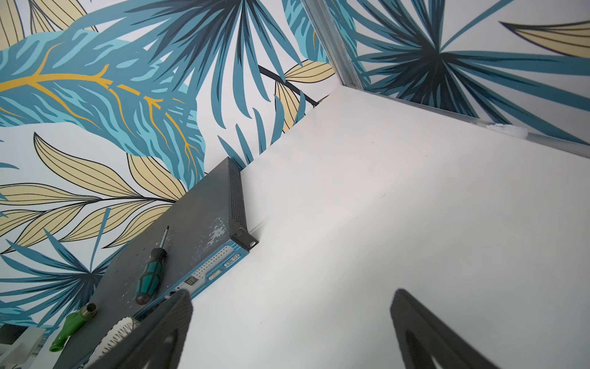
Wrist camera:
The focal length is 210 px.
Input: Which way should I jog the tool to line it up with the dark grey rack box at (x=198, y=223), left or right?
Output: left
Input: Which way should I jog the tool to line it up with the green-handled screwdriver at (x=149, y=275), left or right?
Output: left
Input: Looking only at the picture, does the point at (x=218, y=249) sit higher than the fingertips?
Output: yes
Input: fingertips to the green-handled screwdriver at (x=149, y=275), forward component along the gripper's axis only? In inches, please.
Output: 6.7 inches
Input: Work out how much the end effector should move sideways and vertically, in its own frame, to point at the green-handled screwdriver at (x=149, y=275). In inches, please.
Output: left: 8.9 inches, then down: 7.3 inches
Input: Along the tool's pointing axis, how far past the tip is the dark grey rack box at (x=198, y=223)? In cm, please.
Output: 26.0 centimeters
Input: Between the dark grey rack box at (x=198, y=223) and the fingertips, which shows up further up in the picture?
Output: the dark grey rack box at (x=198, y=223)
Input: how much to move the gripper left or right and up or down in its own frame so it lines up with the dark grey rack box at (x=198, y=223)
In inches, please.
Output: left: 7.1 inches, then down: 6.2 inches
